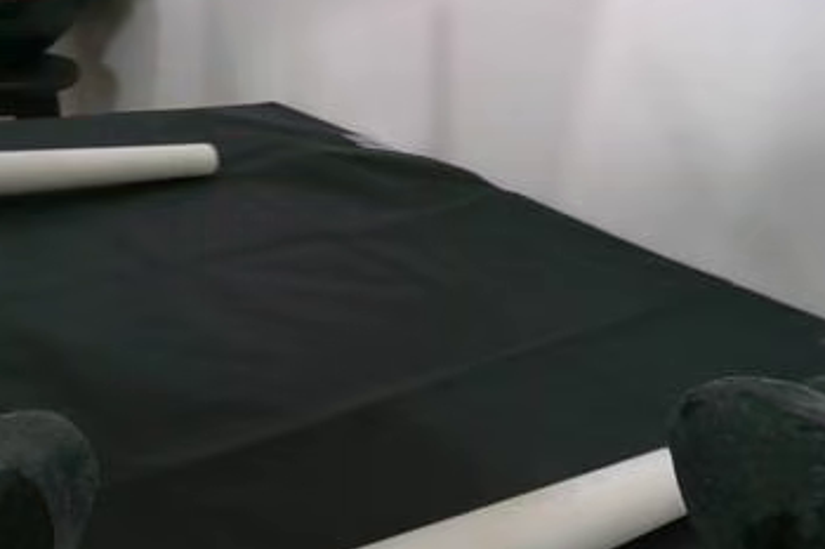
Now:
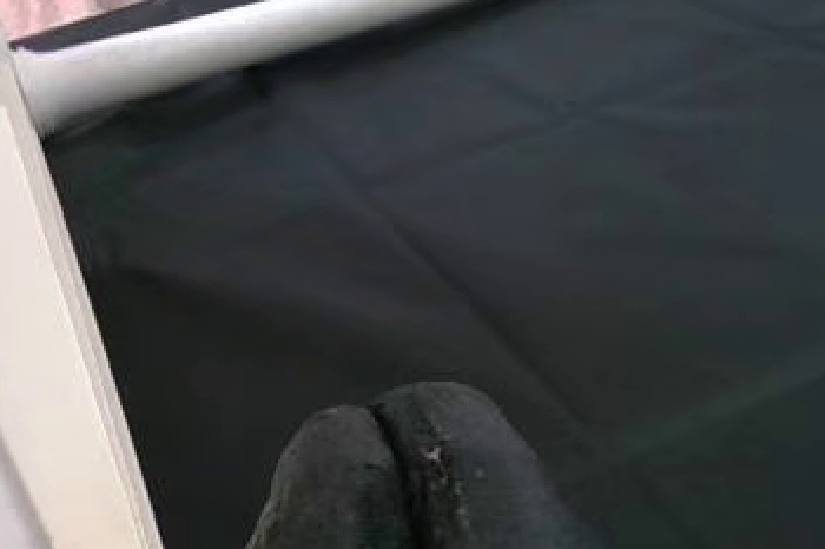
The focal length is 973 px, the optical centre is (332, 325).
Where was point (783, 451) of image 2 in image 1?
[256, 468]
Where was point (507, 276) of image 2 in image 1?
[94, 362]
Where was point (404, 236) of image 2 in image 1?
[20, 332]
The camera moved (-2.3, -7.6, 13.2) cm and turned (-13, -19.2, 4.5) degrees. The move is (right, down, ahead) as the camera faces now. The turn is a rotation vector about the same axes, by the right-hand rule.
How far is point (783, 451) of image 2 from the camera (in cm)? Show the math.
In image 1: (256, 468)
Lens distortion: small
With the camera's turn undone = (256, 468) rotated by (13, 19.2, -4.5) degrees = (591, 238)
Shift in y = 238 - 451 = -213 px
Pixels from centre = 238 - 325 = -87 px
Depth = (focal length * move down - pixels from centre * move ahead) / shift = (973 * (-7.6) - (-87) * 13.2) / (-213) = (-7394.8 - (-1148.4)) / (-213) = -6246.4 / (-213) = 29.3 cm
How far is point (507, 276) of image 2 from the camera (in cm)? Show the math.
In image 1: (94, 362)
Lens distortion: small
With the camera's turn undone = (94, 362) rotated by (13, 19.2, -4.5) degrees = (420, 145)
Shift in y = 145 - 276 = -131 px
Pixels from centre = 145 - 325 = -180 px
Depth = (focal length * move down - pixels from centre * move ahead) / shift = (973 * (-7.6) - (-180) * 13.2) / (-131) = (-7394.8 - (-2376)) / (-131) = -5018.8 / (-131) = 38.3 cm
